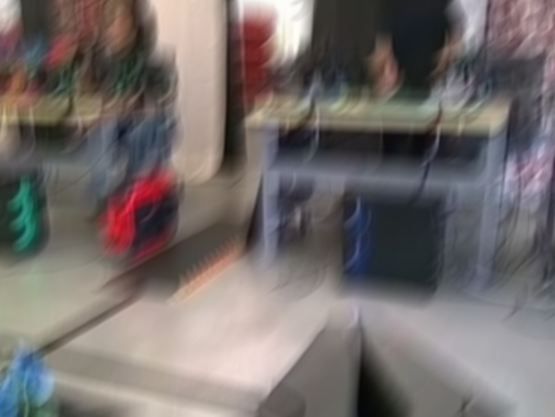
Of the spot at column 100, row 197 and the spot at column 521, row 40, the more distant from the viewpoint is the spot at column 521, row 40.
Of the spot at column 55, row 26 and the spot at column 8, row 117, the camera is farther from the spot at column 55, row 26.
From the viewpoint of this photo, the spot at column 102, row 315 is 2.6 metres away.
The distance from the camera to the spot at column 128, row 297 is 2.8 metres.
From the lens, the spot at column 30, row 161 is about 3.4 metres away.
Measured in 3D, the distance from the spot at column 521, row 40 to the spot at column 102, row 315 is 3.5 metres.
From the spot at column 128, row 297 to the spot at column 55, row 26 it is 3.0 metres.
